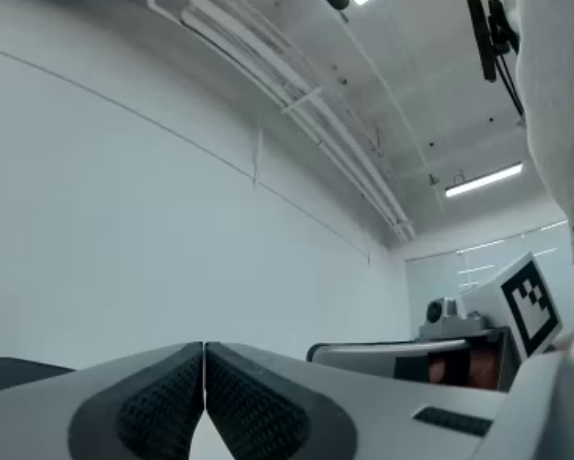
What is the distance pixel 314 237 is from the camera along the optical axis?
242.4 centimetres

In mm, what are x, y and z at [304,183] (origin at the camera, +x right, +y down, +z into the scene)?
(199, -494, 2568)

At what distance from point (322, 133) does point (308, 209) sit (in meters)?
0.749

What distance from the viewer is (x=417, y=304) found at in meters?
4.398

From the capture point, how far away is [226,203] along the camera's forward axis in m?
1.563

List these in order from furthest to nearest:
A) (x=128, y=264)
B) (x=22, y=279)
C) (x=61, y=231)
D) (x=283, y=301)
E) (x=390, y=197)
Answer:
(x=390, y=197) → (x=283, y=301) → (x=128, y=264) → (x=61, y=231) → (x=22, y=279)

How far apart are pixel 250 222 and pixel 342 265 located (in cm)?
151.4

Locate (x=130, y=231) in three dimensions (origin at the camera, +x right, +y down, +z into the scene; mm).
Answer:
(-750, 7, 968)

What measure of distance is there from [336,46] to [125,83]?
2.293 metres

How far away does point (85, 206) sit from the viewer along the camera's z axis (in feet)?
2.625

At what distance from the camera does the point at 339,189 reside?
335.7 centimetres

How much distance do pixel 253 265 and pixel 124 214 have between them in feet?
3.072

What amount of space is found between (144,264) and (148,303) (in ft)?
0.649

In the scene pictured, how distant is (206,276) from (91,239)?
676 millimetres

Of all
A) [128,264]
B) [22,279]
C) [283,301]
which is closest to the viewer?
[22,279]

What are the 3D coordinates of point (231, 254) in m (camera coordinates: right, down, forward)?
(-0.349, 0.163, 1.488)

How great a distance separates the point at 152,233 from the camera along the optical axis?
1.066m

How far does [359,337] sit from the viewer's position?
2952 millimetres

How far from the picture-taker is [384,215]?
3.710 metres

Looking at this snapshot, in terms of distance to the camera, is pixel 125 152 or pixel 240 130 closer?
pixel 125 152

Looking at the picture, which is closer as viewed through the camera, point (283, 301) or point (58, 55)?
point (58, 55)

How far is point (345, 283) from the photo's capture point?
9.220 feet

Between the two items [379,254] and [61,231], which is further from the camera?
[379,254]
